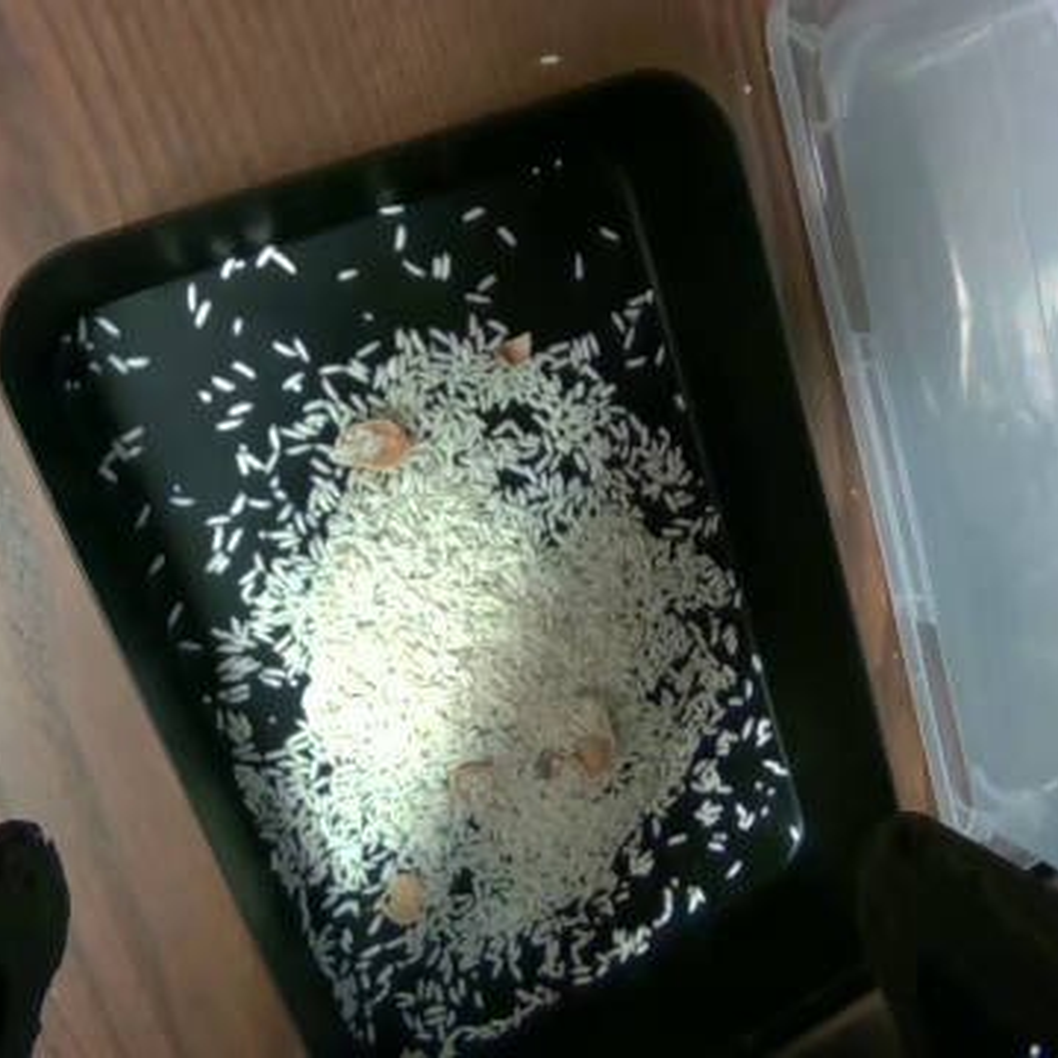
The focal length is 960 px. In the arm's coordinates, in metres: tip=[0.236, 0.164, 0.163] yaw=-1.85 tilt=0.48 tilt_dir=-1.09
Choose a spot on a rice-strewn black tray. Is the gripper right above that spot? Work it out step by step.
Rice-strewn black tray: at (601, 171)
Where the gripper would land: (225, 572)
Error right in the picture ≈ 0.109 m
Error up in the picture ≈ 0.112 m
Picture right, in the arm's axes = (cos(yaw), sin(yaw)) = (cos(-1.85), sin(-1.85)) = (-0.276, -0.961)
Picture up, in the arm's axes = (-sin(yaw), cos(yaw)) = (0.961, -0.276)
Move = error right × picture right + error up × picture up = 0.109 × (-0.276, -0.961) + 0.112 × (0.961, -0.276) = (0.078, -0.136) m
New position = tip + move = (0.236, 0.164) + (0.078, -0.136) = (0.314, 0.028) m
Length of the move = √(0.078² + (-0.136)²) = 0.157 m
Lined up (within 0.02 m)? 0.157 ≥ 0.02, so no
